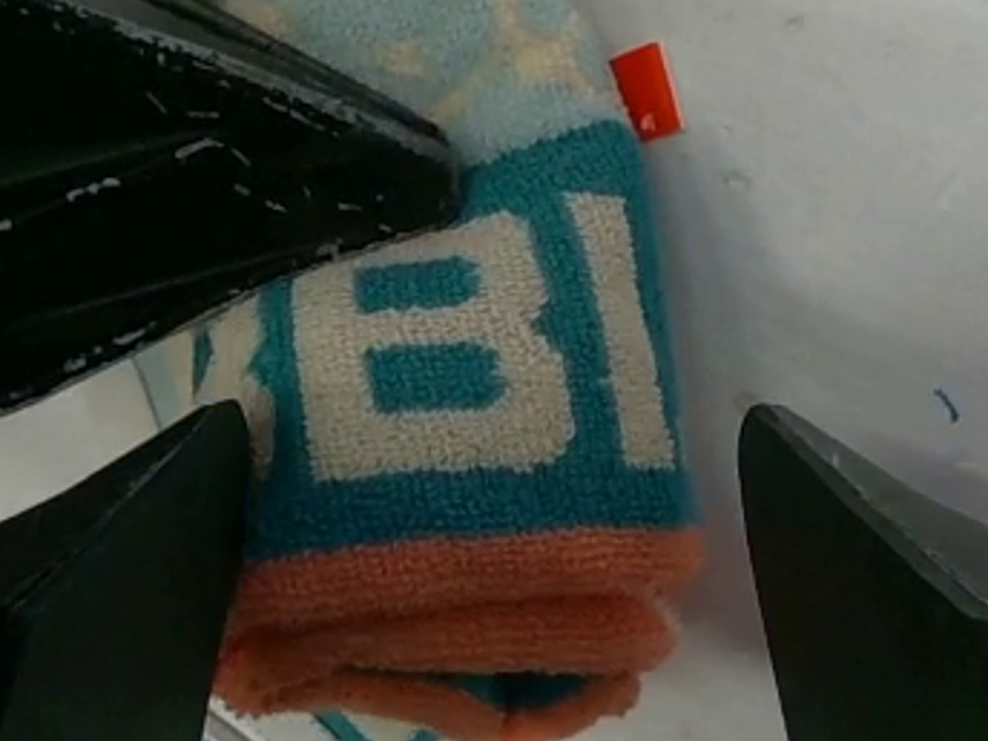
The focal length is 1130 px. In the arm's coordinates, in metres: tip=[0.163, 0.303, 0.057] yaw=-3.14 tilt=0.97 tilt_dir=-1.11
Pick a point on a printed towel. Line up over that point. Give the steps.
Printed towel: at (452, 366)
Spot straight below the gripper: (492, 432)
Gap right in the picture: about -0.003 m
Gap up in the picture: about 0.009 m
Picture right, in the arm's axes = (cos(yaw), sin(yaw)) = (cos(-3.14), sin(-3.14)) = (-1.000, -0.002)
Picture up, in the arm's axes = (-sin(yaw), cos(yaw)) = (0.002, -1.000)
Move = gap right * picture right + gap up * picture up = -0.003 * (-1.000, -0.002) + 0.009 * (0.002, -1.000) = (0.003, -0.009) m
Target = tip + move = (0.163, 0.303) + (0.003, -0.009) = (0.166, 0.294) m
Length of the move = sqrt(0.003^2 + (-0.009)^2) = 0.009 m
Lined up to begin with (within 0.02 m)? 0.009 < 0.02, so yes
